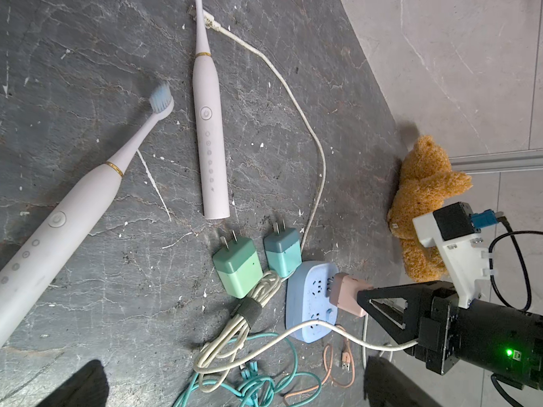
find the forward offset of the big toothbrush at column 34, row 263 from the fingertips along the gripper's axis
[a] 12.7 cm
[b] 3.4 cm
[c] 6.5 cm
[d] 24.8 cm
c
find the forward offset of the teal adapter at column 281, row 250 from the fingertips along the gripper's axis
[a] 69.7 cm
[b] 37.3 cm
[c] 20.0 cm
c
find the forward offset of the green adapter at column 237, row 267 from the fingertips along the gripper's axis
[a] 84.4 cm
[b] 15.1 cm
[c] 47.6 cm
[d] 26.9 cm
b
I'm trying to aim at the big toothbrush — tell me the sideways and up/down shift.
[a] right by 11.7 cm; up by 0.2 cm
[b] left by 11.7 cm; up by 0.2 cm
b
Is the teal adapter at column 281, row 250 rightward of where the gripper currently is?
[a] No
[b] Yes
b
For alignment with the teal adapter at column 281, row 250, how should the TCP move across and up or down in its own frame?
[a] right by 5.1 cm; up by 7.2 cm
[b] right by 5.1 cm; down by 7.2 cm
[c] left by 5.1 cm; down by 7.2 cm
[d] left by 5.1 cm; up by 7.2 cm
b
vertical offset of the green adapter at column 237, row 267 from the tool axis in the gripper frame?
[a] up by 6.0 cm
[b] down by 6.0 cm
b
